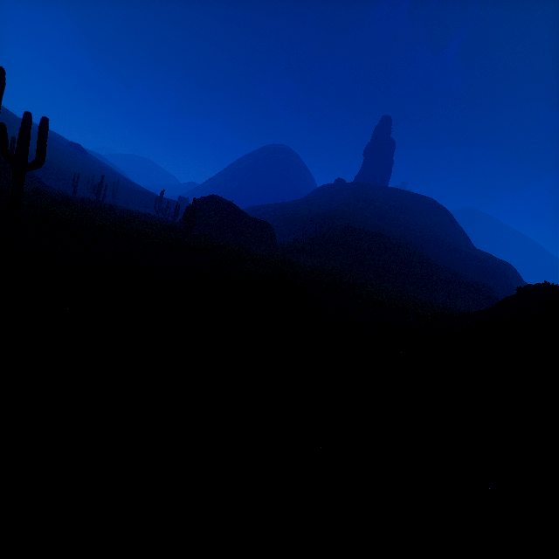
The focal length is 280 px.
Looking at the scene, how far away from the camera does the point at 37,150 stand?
315 inches

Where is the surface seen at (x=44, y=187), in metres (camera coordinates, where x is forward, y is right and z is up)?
(32.78, -27.51, 10.81)

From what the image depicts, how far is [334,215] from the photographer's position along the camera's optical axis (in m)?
50.2

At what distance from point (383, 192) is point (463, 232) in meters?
23.0

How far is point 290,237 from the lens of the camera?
51.4 meters

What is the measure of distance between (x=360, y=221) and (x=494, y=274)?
2650cm

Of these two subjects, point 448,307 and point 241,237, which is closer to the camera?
point 448,307

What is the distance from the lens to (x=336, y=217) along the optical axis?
48.6 metres

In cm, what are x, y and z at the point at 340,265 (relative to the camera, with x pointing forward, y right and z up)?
(2922, 635, 151)

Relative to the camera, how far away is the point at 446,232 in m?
62.5

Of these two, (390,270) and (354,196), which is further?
(354,196)

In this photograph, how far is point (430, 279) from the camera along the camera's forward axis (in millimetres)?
32969

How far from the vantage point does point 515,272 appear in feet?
188

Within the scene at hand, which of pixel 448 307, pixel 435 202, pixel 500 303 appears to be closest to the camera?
pixel 500 303

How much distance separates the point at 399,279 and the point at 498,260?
4060cm

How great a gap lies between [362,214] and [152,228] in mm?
47760

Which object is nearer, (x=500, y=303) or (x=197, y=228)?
(x=500, y=303)

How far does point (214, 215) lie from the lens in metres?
32.0

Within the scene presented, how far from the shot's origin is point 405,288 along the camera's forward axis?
29766 millimetres

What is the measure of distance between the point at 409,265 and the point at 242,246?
21836mm

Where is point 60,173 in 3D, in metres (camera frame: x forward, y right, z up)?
(52.88, -41.39, 20.08)

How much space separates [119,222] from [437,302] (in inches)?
1033

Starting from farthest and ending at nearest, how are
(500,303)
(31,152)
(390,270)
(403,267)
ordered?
(31,152) → (403,267) → (390,270) → (500,303)
